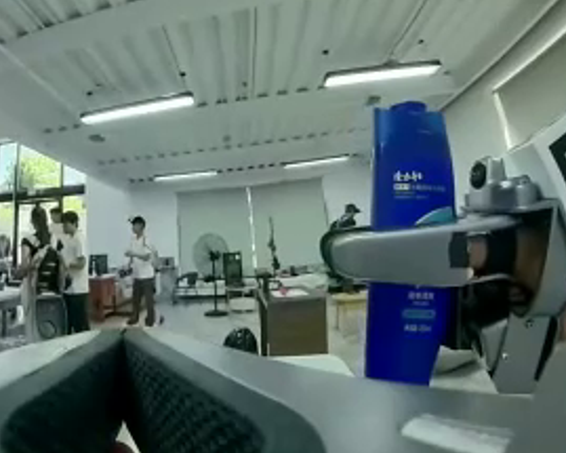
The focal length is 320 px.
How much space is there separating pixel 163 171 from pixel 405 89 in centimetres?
349.2

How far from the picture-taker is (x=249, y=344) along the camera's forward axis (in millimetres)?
3040

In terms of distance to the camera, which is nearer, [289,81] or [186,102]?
[186,102]

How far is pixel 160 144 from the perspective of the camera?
4.251 meters

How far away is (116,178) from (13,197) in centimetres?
194.7

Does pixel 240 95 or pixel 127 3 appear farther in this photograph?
pixel 240 95

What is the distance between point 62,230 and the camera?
261.8 centimetres

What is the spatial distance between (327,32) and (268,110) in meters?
1.401

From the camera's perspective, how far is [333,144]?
4931 millimetres

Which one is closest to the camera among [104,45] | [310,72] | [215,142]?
[104,45]

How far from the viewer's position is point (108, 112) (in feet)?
8.381

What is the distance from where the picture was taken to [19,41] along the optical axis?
1.516 metres

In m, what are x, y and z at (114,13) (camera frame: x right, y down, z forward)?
(-1.012, -1.453, 1.635)

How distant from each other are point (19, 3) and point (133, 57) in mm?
1124

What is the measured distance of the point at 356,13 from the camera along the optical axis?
248.2cm

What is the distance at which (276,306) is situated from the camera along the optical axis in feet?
8.661

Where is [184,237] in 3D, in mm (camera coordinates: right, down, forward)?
(-1466, 187, 4777)
